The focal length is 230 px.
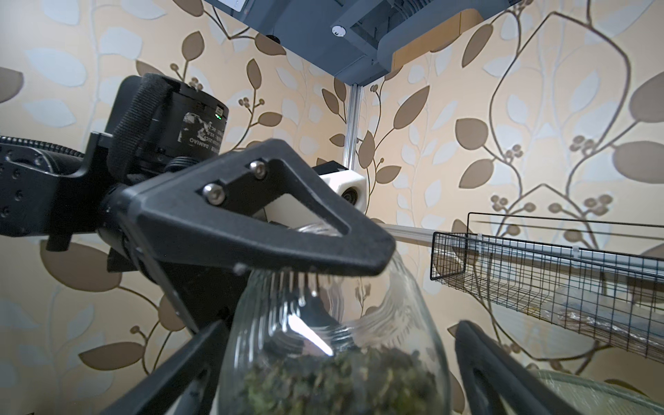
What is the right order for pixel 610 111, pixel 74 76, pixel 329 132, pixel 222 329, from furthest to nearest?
pixel 329 132 > pixel 74 76 > pixel 610 111 > pixel 222 329

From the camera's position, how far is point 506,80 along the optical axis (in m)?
0.552

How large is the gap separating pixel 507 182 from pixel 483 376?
0.572m

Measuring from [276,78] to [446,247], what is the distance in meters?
0.718

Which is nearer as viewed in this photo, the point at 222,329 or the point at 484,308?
the point at 222,329

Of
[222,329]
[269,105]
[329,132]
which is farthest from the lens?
[329,132]

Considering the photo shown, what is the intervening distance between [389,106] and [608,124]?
55.9cm

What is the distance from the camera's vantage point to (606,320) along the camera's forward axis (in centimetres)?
27.7

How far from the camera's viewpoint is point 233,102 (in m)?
0.707

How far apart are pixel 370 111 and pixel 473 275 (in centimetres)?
65.3

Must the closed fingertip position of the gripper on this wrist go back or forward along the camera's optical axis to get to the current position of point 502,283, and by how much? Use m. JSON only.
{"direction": "forward", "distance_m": 0.401}

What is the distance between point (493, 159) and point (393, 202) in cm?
30.3

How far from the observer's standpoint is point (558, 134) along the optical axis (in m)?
0.467

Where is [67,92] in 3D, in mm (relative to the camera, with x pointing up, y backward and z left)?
(228, -510, 594)

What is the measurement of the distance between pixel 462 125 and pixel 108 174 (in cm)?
69.9

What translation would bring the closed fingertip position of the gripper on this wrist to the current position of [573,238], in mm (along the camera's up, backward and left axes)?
(-9, -332, -434)

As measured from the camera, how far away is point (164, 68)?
0.605 m

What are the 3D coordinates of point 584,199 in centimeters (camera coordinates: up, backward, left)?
(0.7, -42.5, -45.2)

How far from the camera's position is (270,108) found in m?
0.772

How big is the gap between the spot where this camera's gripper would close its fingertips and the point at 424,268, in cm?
62.3

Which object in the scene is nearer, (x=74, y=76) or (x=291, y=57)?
(x=74, y=76)

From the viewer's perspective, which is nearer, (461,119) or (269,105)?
(461,119)

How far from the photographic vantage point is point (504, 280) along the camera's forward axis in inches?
19.43

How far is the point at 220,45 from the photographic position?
0.681 metres

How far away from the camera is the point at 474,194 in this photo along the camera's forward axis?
0.575 metres

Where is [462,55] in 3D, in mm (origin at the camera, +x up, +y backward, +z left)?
(386, -648, -349)

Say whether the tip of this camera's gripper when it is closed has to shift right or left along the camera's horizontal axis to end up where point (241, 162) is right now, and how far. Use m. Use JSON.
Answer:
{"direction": "left", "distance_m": 0.044}
